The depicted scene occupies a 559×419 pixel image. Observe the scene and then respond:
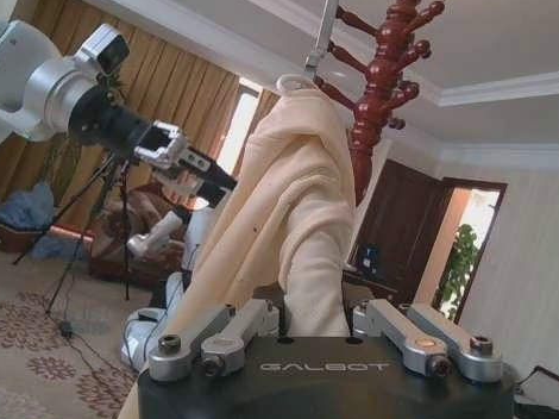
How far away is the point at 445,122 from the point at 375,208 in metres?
1.156

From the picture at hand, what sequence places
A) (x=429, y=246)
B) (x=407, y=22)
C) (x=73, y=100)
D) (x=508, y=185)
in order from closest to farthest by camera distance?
(x=73, y=100) < (x=407, y=22) < (x=508, y=185) < (x=429, y=246)

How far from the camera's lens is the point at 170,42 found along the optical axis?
4.728 meters

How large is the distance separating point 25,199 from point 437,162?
4.278 metres

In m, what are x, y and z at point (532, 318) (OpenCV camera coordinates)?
(2.093, 0.901, 3.837)

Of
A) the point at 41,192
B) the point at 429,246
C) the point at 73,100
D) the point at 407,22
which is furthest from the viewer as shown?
the point at 429,246

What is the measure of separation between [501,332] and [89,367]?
11.046 feet

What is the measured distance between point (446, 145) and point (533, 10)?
302.0cm

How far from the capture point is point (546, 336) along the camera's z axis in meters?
3.684

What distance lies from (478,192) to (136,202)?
11.468 feet

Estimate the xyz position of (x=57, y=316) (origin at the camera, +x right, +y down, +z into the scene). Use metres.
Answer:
(-1.289, 0.618, 2.736)

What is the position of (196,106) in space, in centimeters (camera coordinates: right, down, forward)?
(-87.9, -110.0, 492.9)

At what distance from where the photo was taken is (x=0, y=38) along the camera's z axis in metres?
0.456

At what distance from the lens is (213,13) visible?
4.094 metres

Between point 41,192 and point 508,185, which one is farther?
point 508,185

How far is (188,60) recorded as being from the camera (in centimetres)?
483.6

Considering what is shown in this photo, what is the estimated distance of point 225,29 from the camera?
437.3 cm

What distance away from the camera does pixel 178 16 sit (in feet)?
13.842

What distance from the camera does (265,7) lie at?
3566 millimetres

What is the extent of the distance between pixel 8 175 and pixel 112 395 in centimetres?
292.1

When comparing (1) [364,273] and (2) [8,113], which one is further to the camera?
(1) [364,273]

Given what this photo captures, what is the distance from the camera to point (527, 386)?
11.760 ft

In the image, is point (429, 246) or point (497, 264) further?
point (429, 246)
